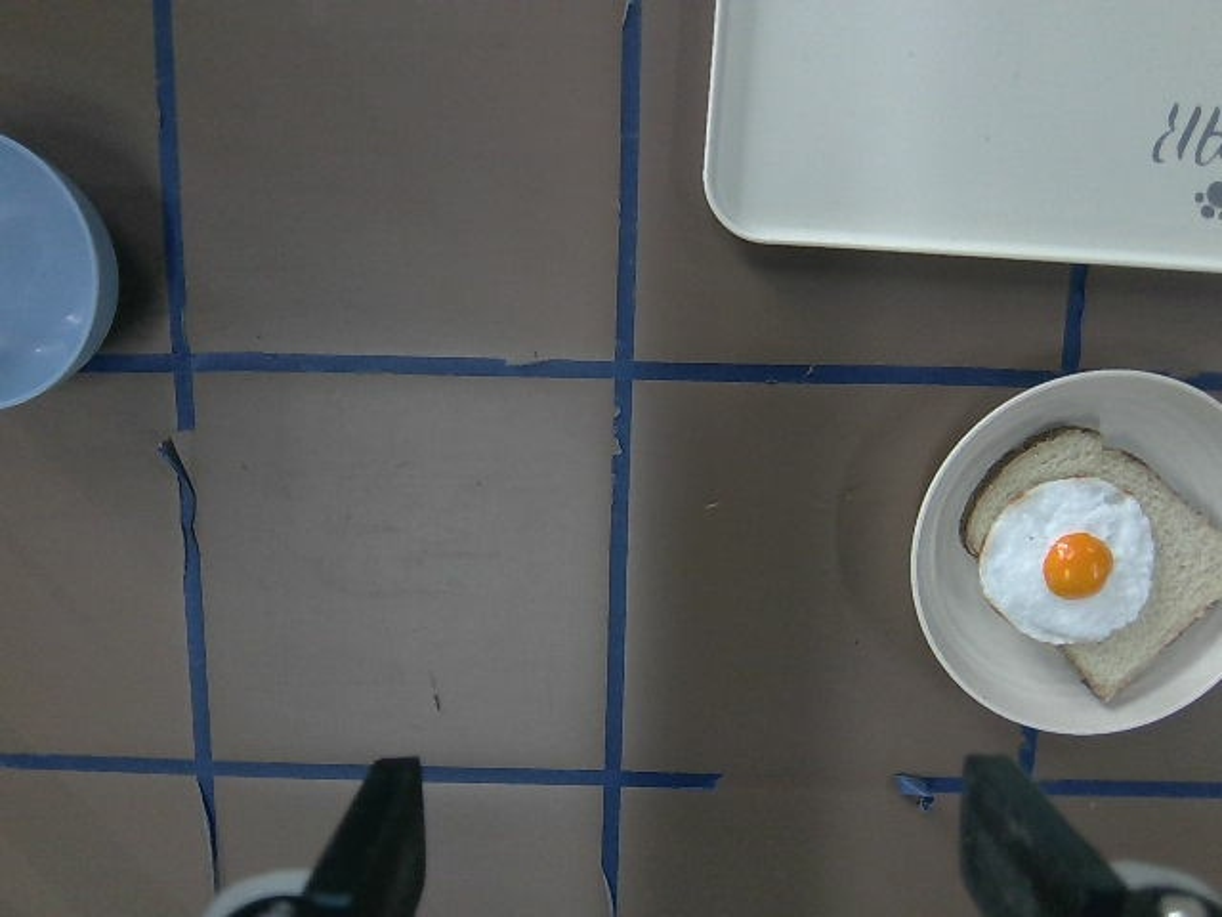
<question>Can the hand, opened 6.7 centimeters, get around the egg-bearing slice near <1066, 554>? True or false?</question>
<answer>False.</answer>
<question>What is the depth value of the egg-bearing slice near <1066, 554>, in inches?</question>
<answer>It's about 18.2 inches away.</answer>
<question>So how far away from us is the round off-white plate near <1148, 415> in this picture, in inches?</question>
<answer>18.5 inches, roughly.</answer>
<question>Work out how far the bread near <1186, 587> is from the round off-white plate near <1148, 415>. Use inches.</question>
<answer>I'd say 3.8 inches.</answer>
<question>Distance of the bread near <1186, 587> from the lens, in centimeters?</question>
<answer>Roughly 47.5 centimeters from the viewpoint.</answer>
